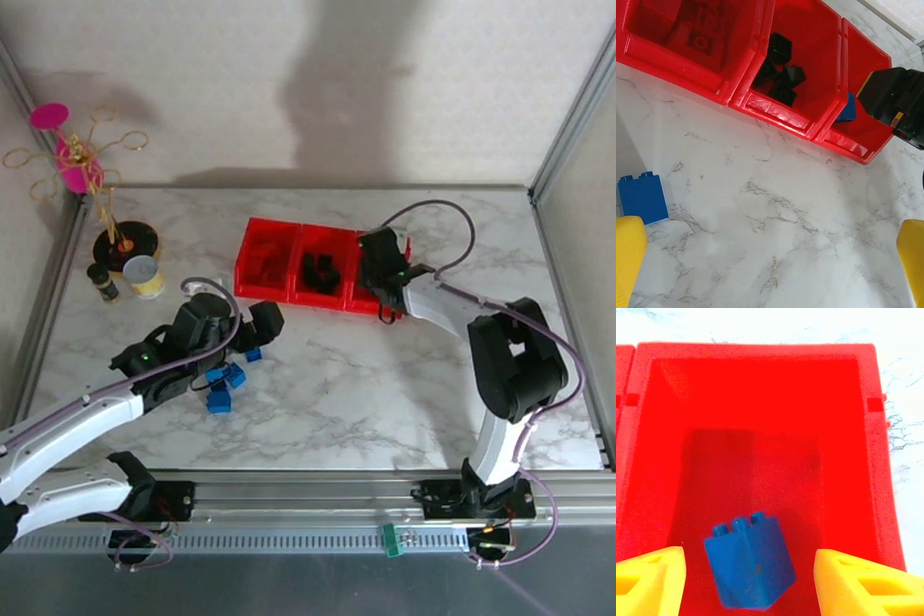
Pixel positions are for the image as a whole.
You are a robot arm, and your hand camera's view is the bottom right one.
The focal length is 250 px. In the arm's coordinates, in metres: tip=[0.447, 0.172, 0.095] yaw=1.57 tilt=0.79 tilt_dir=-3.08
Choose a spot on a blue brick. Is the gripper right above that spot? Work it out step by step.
Blue brick: pixel (749, 564)
Going straight down, the gripper lands at: (754, 560)
Gap right in the picture ≈ -0.002 m
Gap up in the picture ≈ -0.001 m
Picture right, in the arm's axes = (cos(yaw), sin(yaw)) = (cos(1.57), sin(1.57)) = (0.001, 1.000)
Picture up, in the arm's axes = (-sin(yaw), cos(yaw)) = (-1.000, 0.001)
Move = gap right × picture right + gap up × picture up = -0.002 × (0.001, 1.000) + (-0.001) × (-1.000, 0.001) = (0.001, -0.002) m
Target = tip + move = (0.447, 0.172) + (0.001, -0.002) = (0.448, 0.170) m
Distance to move = √(0.001² + (-0.002)²) = 0.002 m
Lined up (within 0.02 m)? 0.002 < 0.02, so yes
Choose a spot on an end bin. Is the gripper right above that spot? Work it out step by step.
End bin: pixel (756, 391)
Going straight down, the gripper lands at: (754, 560)
Gap right in the picture ≈ 0.002 m
Gap up in the picture ≈ 0.092 m
Picture right, in the arm's axes = (cos(yaw), sin(yaw)) = (cos(1.57), sin(1.57)) = (0.001, 1.000)
Picture up, in the arm's axes = (-sin(yaw), cos(yaw)) = (-1.000, 0.001)
Move = gap right × picture right + gap up × picture up = 0.002 × (0.001, 1.000) + 0.092 × (-1.000, 0.001) = (-0.092, 0.002) m
Target = tip + move = (0.447, 0.172) + (-0.092, 0.002) = (0.355, 0.174) m
Distance to move = √((-0.092)² + 0.002²) = 0.092 m
Lined up (within 0.02 m)? 0.092 ≥ 0.02, so no
